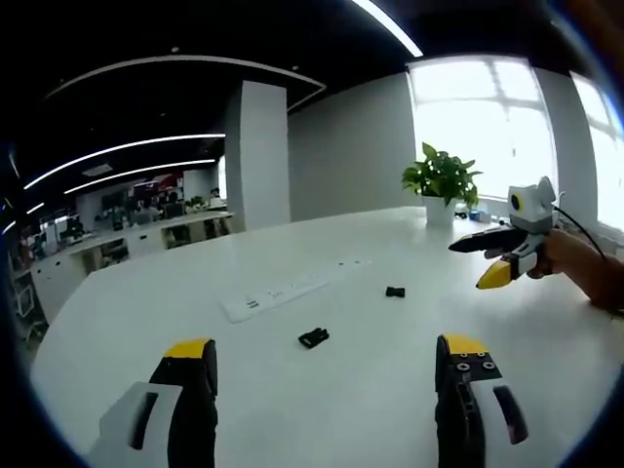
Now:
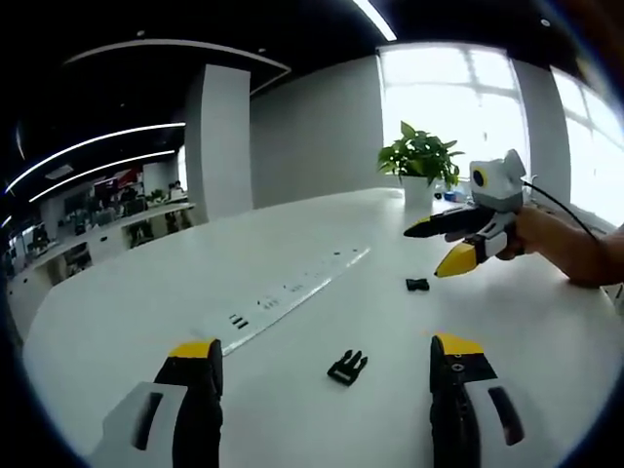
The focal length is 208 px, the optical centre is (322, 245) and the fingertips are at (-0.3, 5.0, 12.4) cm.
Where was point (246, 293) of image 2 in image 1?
[257, 293]
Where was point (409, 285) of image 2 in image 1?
[388, 292]
